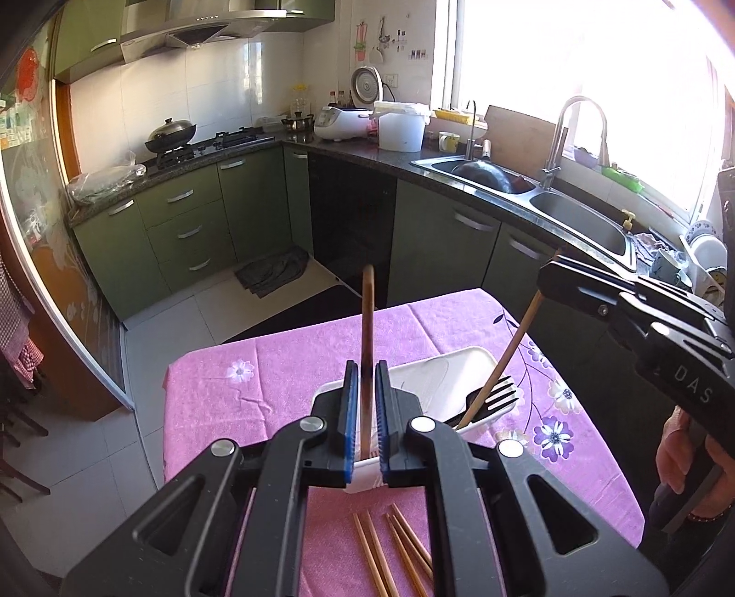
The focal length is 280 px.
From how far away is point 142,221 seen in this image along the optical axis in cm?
108.0

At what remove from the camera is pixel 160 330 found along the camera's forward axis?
1.321 meters

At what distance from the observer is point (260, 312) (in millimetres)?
1480

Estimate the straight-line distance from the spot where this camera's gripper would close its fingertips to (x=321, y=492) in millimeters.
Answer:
224

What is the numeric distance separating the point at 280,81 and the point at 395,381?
225.3cm

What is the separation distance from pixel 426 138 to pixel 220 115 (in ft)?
4.568

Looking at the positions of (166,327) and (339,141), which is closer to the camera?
(339,141)

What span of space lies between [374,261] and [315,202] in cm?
48.2

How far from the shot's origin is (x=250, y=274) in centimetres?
170.6

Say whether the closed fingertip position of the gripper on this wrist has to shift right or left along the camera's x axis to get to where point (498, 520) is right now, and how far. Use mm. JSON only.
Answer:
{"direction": "right", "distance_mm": 34}

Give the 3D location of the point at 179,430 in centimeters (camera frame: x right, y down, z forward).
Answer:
(-25.0, 17.6, 29.1)

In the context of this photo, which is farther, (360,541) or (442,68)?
(442,68)

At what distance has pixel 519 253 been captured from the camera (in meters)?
0.682

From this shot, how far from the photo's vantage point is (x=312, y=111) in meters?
1.729

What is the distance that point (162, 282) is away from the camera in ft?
4.421

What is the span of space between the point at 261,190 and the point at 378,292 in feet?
3.017

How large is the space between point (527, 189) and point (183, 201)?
1597 millimetres

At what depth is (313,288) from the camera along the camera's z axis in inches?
64.61

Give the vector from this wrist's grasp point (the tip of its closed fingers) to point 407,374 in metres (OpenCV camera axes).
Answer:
(0.032, 0.021, 0.075)

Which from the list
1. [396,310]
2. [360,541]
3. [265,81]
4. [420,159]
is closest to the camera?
[360,541]

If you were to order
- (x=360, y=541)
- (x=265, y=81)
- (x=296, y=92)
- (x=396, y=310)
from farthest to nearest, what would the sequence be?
(x=296, y=92), (x=265, y=81), (x=396, y=310), (x=360, y=541)

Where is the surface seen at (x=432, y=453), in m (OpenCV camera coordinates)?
(0.018, 0.041, 0.067)

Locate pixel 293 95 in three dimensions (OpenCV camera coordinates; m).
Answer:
(-0.539, -1.553, 1.678)

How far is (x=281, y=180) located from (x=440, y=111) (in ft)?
3.241

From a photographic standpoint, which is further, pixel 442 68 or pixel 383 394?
pixel 442 68

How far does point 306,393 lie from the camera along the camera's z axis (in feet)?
1.168

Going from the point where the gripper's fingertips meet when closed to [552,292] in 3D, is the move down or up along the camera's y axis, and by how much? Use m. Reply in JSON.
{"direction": "up", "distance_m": 0.039}
